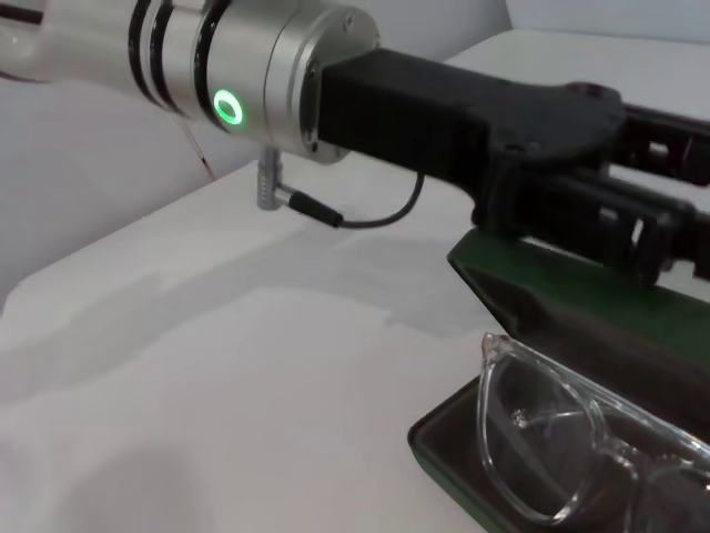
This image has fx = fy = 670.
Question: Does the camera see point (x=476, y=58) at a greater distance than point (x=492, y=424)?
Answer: Yes

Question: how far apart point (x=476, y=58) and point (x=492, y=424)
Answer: ~0.50 metres

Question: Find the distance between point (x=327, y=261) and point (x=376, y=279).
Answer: ~0.05 metres

